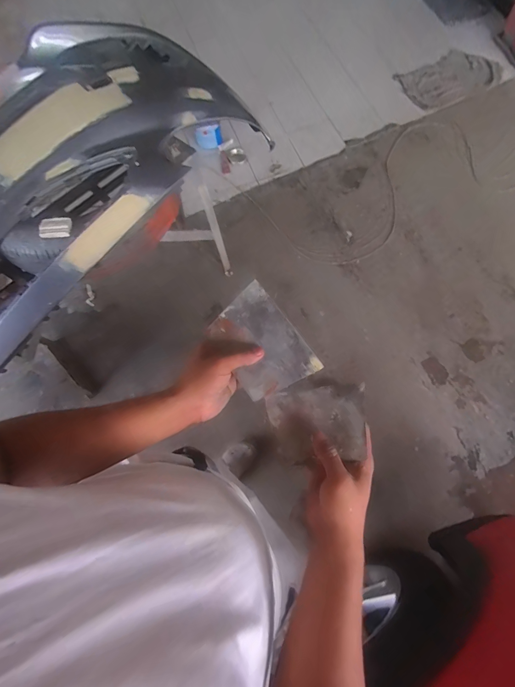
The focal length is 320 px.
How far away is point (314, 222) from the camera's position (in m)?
1.892

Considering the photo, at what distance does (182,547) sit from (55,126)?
3.391 ft

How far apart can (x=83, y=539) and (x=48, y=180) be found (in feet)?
2.868

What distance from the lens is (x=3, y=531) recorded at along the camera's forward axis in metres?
0.198

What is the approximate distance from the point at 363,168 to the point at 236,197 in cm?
86.4

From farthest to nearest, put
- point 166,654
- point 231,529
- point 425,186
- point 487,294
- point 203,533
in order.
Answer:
1. point 425,186
2. point 487,294
3. point 231,529
4. point 203,533
5. point 166,654

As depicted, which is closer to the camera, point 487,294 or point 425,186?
point 487,294

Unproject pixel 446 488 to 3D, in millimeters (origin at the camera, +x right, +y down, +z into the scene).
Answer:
(821, 630, 1364)

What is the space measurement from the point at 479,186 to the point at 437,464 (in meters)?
1.737

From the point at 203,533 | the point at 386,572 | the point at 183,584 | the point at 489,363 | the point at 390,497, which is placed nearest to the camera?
the point at 183,584

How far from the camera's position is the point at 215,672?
0.212 metres

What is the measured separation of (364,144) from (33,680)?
2.744 m

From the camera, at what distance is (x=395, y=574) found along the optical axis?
933mm

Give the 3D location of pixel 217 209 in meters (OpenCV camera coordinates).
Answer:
(-0.252, -0.850, 2.026)

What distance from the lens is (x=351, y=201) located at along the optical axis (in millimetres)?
1958

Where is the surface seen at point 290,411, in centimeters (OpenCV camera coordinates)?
(4.2, 8.5, 39.9)

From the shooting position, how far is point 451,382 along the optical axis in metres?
1.505

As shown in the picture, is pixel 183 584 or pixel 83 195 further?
pixel 83 195

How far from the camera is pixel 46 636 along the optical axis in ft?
0.551

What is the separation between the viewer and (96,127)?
0.807 m

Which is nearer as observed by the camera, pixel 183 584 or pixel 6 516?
pixel 6 516

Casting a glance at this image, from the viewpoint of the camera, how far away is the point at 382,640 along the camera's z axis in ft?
2.355

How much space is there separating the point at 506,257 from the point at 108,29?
6.902 ft
